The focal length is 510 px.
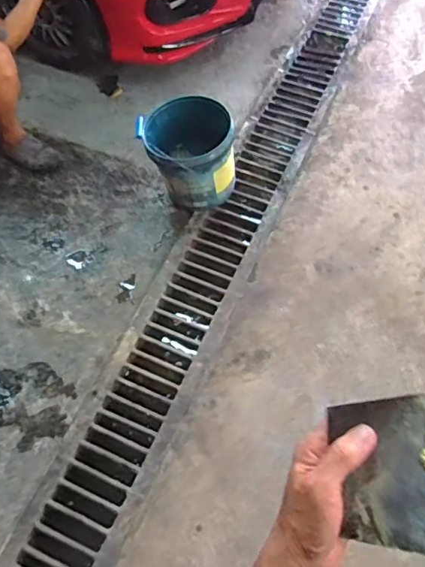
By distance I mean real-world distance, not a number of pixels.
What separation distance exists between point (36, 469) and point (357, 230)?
1.278 meters

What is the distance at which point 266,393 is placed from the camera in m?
1.578

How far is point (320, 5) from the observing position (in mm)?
2521

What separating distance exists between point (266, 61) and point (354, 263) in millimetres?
1146

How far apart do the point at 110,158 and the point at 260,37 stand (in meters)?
0.962

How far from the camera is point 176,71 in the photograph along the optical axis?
2305 millimetres

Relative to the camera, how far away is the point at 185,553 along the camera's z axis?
1.401 m

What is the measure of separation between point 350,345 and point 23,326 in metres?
1.067

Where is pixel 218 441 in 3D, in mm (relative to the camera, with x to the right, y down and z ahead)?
(22, 453, 1537)

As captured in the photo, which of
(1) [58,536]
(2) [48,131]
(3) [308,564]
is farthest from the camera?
(2) [48,131]

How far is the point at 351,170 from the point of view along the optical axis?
1.948m

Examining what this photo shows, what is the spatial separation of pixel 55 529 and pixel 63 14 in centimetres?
187.3

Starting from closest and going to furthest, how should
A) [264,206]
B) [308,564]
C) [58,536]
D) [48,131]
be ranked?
[308,564], [58,536], [264,206], [48,131]

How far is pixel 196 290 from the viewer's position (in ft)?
5.884

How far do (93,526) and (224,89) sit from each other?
1.729 m

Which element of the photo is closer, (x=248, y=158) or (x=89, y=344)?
(x=89, y=344)

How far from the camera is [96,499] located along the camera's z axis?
59.26 inches

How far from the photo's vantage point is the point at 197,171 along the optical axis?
1.697m

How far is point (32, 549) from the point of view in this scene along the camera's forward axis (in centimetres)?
146.6

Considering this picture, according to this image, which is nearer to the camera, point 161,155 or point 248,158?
point 161,155

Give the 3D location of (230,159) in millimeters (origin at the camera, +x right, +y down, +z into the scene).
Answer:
(66, -440, 1763)

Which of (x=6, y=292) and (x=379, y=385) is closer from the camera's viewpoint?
(x=379, y=385)

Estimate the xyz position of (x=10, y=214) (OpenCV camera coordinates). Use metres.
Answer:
(-0.762, -0.269, 1.967)
